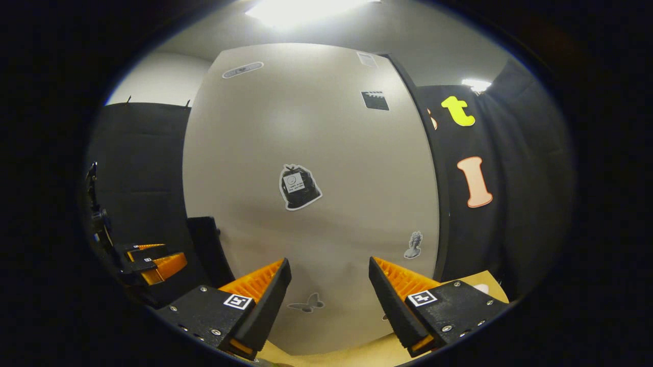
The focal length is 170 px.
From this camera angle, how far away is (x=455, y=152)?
0.664 meters

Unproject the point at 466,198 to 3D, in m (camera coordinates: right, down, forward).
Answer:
(0.702, 0.061, 0.604)

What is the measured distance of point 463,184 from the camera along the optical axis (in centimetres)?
62.4

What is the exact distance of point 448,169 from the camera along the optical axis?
67.3 centimetres

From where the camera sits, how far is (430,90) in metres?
0.760

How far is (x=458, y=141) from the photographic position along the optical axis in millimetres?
661

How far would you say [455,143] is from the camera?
0.667 m

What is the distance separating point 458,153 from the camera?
2.151 ft

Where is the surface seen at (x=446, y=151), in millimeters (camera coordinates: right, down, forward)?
(640, -221, 689)

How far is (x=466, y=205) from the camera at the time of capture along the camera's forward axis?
1.968 feet

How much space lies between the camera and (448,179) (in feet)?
2.185
